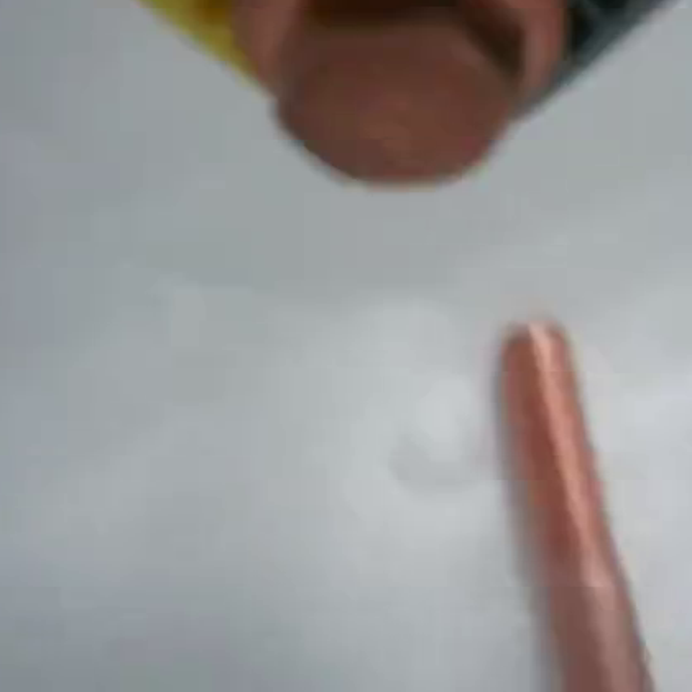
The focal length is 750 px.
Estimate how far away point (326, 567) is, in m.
0.21
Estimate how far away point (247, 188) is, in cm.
19.8
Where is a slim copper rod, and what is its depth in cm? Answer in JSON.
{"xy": [567, 513], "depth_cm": 19.7}
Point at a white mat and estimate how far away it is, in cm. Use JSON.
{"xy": [109, 479], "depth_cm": 21.9}
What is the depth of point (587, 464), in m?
0.20
